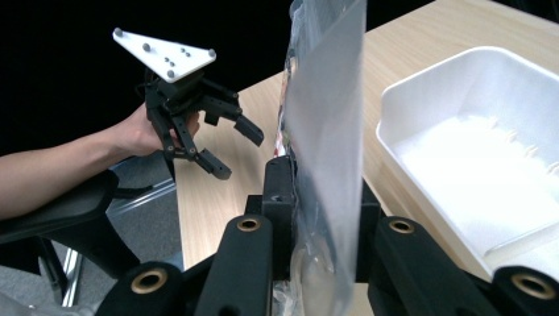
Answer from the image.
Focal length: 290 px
dist the surface at (419, 15) to the empty tray at (475, 138) = 31 cm.
dist the surface at (191, 86) to the surface at (363, 161) = 22 cm.
dist the surface at (162, 44) to the surface at (125, 149) = 16 cm.
dist the surface at (451, 98) to the surface at (149, 203) = 131 cm.
camera depth of the empty tray at (475, 138) = 33 cm.
